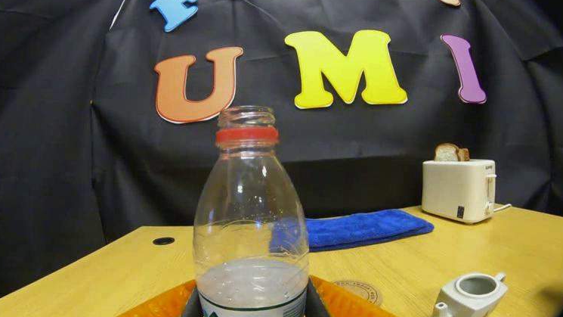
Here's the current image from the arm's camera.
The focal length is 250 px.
So how far away from us is the point at column 139, row 138 in this picture? Answer in metres.
=> approx. 0.630m
The point at column 314, row 101 or the point at column 275, row 219, which one's closer?
=> the point at column 275, row 219
Less than 0.9m from the camera: is that where the point at column 148, row 242 is? True or false?
=> true
Which is farther away in this picture, the point at column 274, row 194 or the point at column 135, row 241?
=> the point at column 135, row 241
what's the real distance the point at column 275, row 219 to the point at column 148, row 242
Answer in metres.
=> approx. 0.476m
What's the range from the camera to the point at column 206, row 69? Answer in metres.
=> approx. 0.686m
